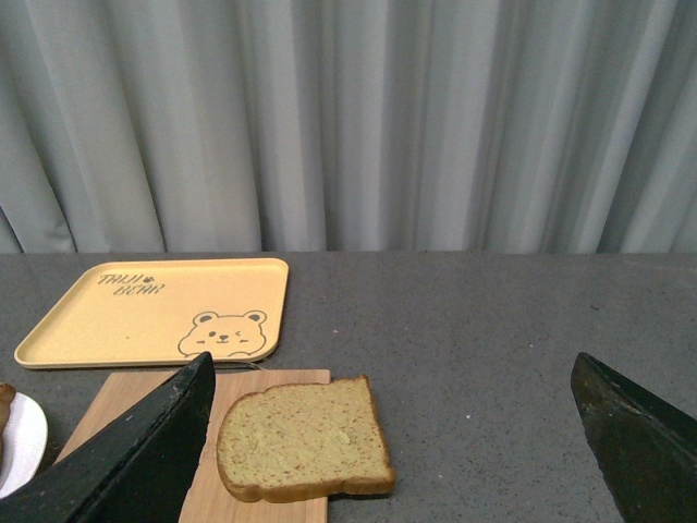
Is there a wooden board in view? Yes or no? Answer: Yes.
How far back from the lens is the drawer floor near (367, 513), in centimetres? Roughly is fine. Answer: Drawer floor not visible.
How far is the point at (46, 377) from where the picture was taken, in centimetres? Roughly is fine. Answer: 49 cm.
